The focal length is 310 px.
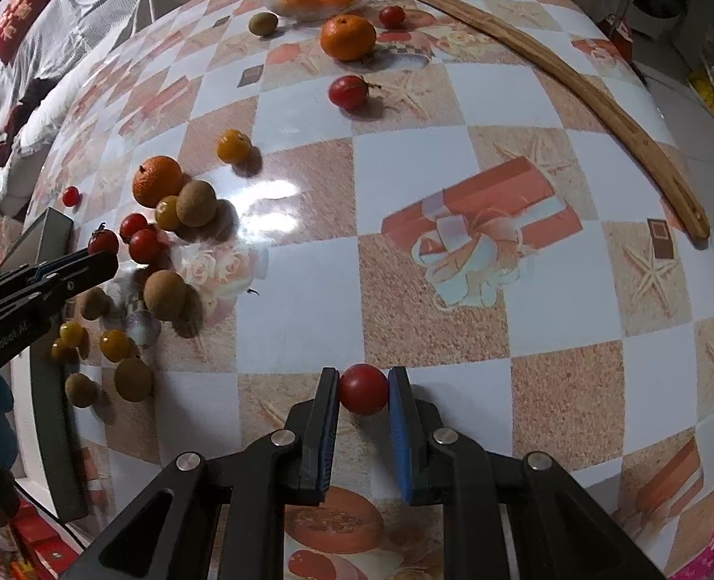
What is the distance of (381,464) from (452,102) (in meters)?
0.201

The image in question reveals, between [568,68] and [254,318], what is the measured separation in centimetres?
26.0

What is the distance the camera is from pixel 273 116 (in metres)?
0.179

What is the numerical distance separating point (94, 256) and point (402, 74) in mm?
222

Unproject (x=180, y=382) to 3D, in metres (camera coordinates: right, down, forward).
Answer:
(-0.101, 0.052, 0.153)

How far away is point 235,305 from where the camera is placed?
0.508 feet

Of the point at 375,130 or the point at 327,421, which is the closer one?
the point at 327,421

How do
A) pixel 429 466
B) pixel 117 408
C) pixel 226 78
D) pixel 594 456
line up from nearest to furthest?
pixel 429 466
pixel 594 456
pixel 117 408
pixel 226 78

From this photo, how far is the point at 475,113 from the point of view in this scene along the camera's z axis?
0.154m

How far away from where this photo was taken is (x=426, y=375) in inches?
5.15

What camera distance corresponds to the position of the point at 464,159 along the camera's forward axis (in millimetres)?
149

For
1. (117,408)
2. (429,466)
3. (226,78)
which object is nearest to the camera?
(429,466)

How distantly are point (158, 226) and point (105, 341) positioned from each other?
8.4 centimetres

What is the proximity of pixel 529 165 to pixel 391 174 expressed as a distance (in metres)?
0.077

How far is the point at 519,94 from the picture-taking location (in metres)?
0.152

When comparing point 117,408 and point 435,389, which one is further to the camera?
point 117,408

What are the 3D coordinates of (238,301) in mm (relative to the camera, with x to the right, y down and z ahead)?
(-62, 6, 155)

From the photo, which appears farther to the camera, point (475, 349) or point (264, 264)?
point (264, 264)

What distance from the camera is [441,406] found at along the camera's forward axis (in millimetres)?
127

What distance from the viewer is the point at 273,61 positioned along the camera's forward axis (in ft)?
0.643

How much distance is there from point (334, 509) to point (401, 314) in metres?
0.100

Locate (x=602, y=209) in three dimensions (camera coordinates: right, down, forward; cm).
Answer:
(13.4, -4.6, 12.9)

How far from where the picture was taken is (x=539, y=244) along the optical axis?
0.435 ft
